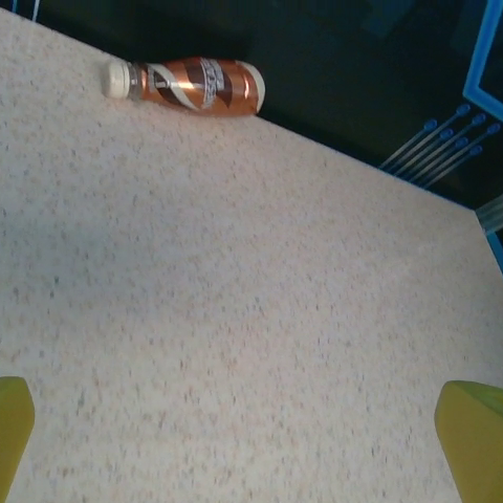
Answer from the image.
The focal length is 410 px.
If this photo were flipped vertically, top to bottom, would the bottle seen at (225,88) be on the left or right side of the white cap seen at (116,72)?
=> right
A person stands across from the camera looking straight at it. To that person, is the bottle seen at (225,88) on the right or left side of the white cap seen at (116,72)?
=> left
